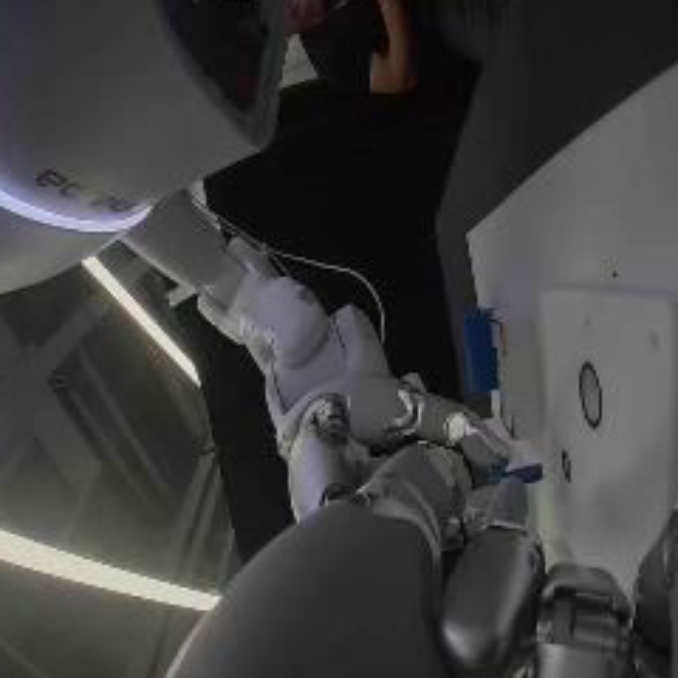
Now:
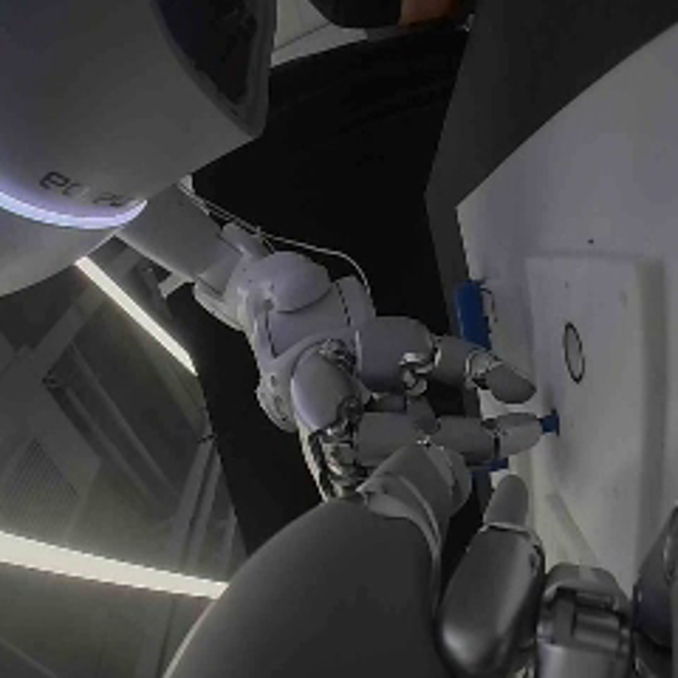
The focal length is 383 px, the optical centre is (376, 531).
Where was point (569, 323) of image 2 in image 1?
[587, 362]
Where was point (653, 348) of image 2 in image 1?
out of view
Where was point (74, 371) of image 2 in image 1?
[80, 373]
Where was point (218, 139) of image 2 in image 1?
[224, 149]
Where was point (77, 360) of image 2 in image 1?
[83, 362]
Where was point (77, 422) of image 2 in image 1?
[80, 424]
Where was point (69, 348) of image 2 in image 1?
[75, 350]
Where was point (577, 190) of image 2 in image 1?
[600, 218]
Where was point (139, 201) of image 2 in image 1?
[143, 207]
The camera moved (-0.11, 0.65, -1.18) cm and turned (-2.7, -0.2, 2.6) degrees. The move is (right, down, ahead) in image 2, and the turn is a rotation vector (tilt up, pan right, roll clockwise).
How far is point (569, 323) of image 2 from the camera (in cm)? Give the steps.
Same point in image 1: (587, 362)
Lens distortion: too large to triangulate
Depth by eye ≈ 13.7 cm
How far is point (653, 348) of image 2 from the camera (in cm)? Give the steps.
Same point in image 1: out of view, so can't triangulate
Depth by eye ≈ 8.8 cm
